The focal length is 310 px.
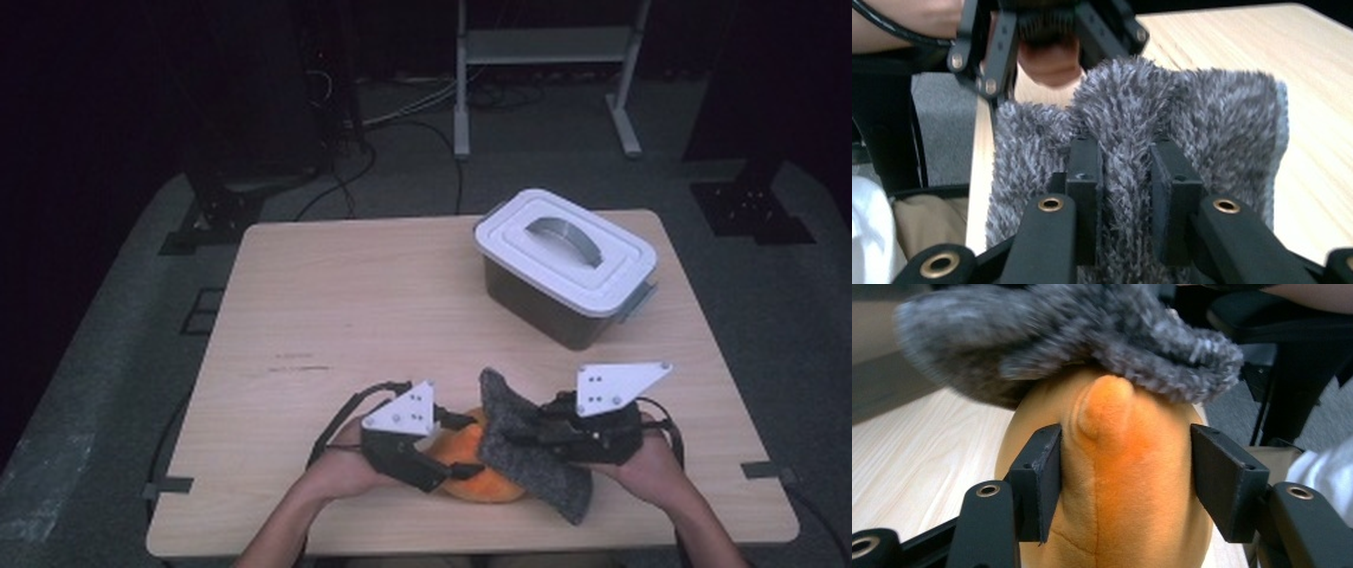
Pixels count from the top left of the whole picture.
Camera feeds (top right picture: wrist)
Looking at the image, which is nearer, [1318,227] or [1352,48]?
[1318,227]

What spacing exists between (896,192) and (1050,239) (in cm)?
52.4

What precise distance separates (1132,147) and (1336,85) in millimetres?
431

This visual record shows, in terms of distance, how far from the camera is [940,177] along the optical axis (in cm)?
109.8

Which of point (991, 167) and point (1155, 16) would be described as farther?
point (1155, 16)

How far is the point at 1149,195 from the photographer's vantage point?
8.8cm

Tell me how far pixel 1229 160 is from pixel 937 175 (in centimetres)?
120.0

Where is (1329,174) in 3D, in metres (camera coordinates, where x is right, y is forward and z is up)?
(0.208, 0.288, -0.030)

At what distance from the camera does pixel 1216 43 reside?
0.47 meters

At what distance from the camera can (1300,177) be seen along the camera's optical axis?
11.22 inches

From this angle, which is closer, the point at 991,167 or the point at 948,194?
the point at 991,167

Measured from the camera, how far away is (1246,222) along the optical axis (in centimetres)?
6.3

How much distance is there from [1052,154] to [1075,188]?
0.068 feet

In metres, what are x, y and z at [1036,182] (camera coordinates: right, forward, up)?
(-0.020, 0.092, -0.012)

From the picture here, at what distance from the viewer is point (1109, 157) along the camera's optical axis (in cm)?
8.9

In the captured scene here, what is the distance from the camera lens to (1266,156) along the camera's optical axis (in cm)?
9.7

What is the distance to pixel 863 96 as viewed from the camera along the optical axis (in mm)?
373

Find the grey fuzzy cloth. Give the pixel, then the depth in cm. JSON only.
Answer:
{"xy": [1158, 126], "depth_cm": 9.1}
